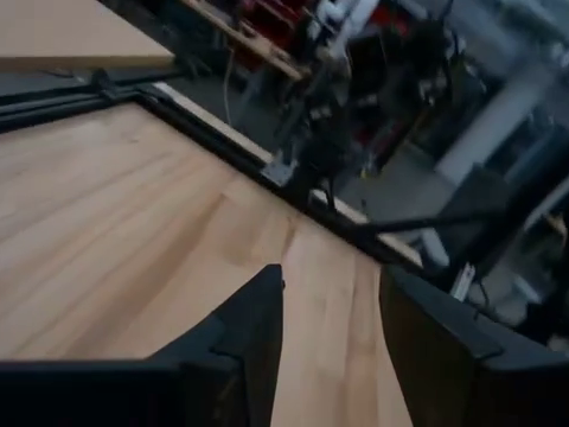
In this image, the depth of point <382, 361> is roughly 54.3 centimeters.
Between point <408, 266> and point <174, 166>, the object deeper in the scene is point <408, 266>.
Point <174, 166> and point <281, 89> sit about 297.4 centimeters from each other.
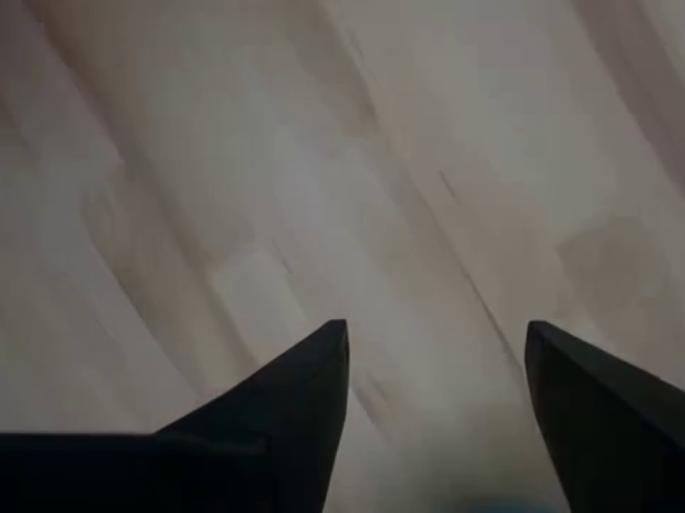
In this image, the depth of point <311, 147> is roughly 25.5 centimeters.
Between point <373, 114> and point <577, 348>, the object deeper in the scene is point <373, 114>.
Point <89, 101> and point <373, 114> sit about 16.4 centimeters from each other.
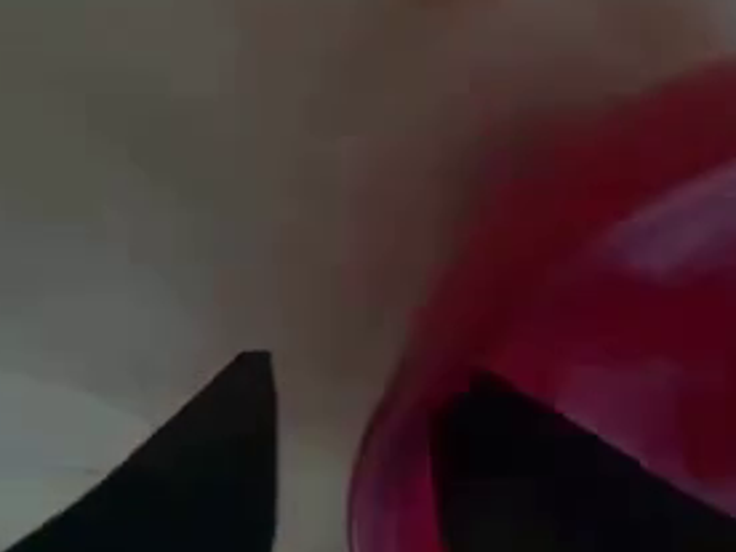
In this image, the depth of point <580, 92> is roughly 12.6 centimeters.
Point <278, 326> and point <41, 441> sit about 4.2 centimeters from each other.
